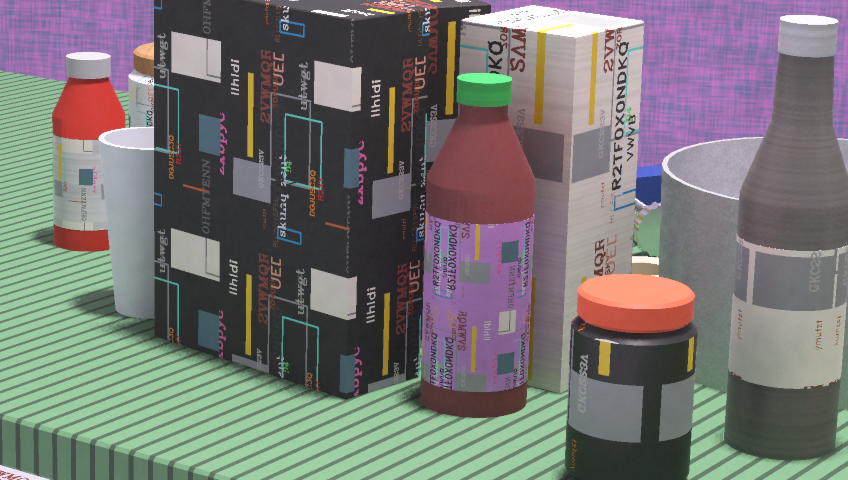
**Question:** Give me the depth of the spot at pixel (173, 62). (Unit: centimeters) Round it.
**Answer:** 138 cm

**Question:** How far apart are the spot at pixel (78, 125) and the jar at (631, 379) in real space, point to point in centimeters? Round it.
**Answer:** 56 cm

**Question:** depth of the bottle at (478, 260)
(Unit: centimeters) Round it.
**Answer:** 129 cm

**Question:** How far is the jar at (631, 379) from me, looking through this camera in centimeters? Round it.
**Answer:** 118 cm

